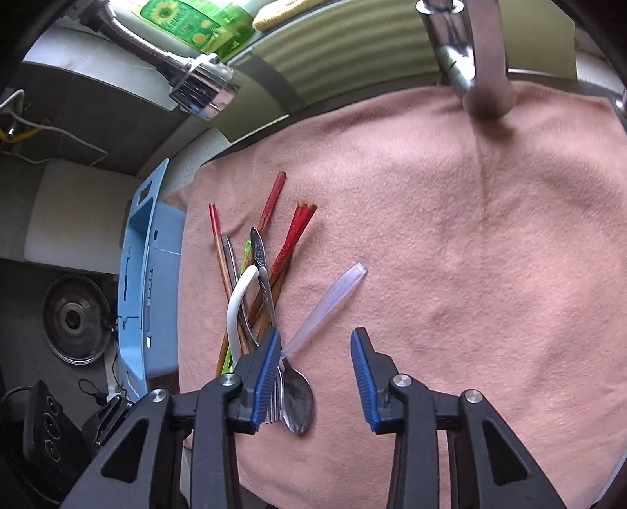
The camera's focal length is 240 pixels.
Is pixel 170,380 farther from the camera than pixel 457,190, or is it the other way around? pixel 170,380
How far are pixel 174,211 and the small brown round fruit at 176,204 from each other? I can't see the small brown round fruit here.
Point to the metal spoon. 298,399
